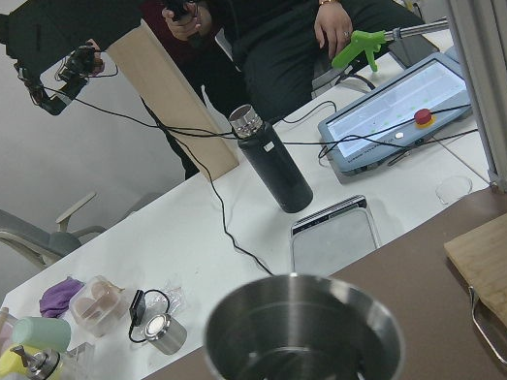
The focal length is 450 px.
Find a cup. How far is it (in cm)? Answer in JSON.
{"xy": [303, 359], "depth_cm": 23.7}
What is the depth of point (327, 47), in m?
1.31
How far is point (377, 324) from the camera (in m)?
0.22
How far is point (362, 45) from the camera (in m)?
1.05
